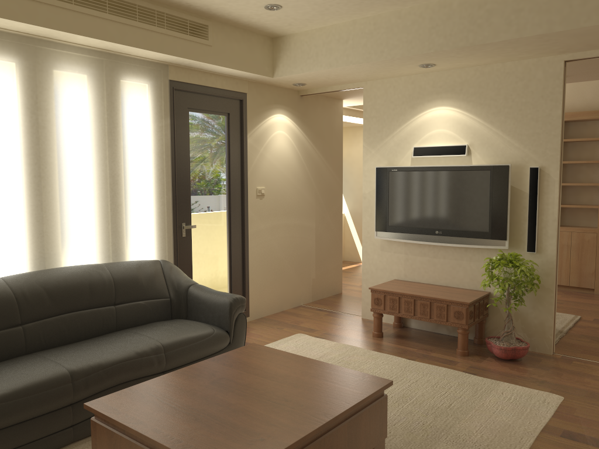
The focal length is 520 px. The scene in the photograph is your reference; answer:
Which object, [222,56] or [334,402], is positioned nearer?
[334,402]

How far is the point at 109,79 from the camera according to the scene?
4.24 m

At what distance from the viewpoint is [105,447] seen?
2470 mm

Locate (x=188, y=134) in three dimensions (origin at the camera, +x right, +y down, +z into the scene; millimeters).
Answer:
(-1066, -864, 4962)

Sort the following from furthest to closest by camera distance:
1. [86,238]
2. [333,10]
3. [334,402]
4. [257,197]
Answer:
[257,197] → [333,10] → [86,238] → [334,402]

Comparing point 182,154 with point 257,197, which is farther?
point 257,197

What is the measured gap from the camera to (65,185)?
4.00 metres

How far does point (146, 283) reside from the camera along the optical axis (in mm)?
4138

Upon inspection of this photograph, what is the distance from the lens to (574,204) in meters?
7.17

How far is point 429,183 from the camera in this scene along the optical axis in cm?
508

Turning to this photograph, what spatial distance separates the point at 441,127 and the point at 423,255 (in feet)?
4.23

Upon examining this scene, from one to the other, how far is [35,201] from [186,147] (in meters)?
1.52

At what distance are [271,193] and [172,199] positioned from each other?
1.36 metres

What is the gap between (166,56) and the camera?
4.39m

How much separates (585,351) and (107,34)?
15.9 feet

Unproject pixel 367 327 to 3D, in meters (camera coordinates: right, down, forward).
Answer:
(0.72, 1.09, 5.45)

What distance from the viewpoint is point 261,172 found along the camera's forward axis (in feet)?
18.8

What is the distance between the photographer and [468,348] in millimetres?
4775

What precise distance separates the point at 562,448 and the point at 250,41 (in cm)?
423

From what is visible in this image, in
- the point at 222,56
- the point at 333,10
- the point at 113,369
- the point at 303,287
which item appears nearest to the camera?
the point at 113,369

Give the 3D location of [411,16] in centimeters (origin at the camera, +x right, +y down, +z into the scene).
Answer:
(94, -175, 436)

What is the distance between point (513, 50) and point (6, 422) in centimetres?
438

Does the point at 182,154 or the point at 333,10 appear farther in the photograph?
the point at 182,154
